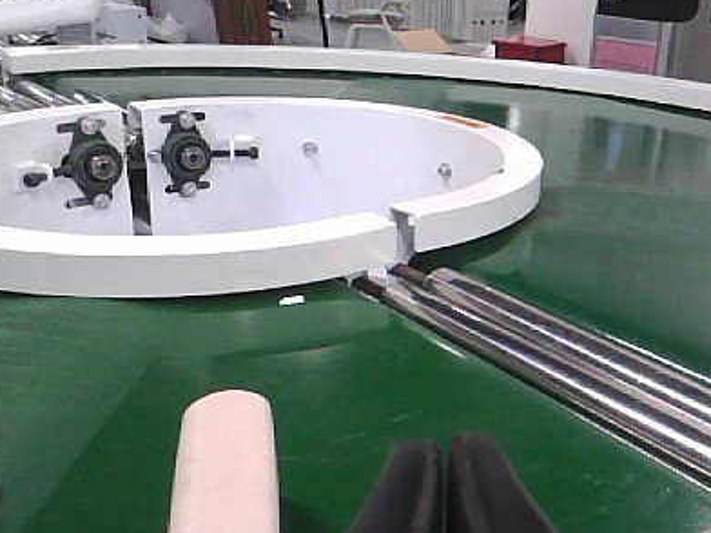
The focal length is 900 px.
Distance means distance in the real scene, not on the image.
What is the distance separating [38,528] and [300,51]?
1.424 metres

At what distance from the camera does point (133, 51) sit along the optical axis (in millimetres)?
1651

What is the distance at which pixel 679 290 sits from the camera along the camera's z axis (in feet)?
2.218

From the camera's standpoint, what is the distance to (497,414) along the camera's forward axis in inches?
19.51

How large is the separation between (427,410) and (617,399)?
113 mm

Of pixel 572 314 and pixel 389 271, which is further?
pixel 389 271

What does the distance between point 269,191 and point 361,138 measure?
0.141 meters

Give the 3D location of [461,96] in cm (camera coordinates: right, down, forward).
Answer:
(17.7, -28.3, 148.6)

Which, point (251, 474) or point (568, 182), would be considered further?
point (568, 182)

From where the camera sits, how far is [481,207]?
2.466ft

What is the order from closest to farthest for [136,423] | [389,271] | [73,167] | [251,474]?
[251,474], [136,423], [389,271], [73,167]

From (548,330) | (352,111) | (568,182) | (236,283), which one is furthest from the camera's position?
(352,111)

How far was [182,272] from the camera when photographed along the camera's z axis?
0.633 m

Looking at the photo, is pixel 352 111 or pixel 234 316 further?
pixel 352 111

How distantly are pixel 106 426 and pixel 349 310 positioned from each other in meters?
0.196

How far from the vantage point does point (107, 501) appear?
0.429 m

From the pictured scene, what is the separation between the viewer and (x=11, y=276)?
644mm

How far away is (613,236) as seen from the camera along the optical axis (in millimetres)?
799

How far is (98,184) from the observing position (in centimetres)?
107.8

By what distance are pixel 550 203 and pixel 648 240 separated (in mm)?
137

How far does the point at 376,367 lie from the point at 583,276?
0.237 m

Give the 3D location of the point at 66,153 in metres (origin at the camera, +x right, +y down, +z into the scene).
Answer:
(-0.326, -0.129, 1.061)

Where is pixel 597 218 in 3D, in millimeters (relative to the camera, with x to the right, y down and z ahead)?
(234, -47, 851)
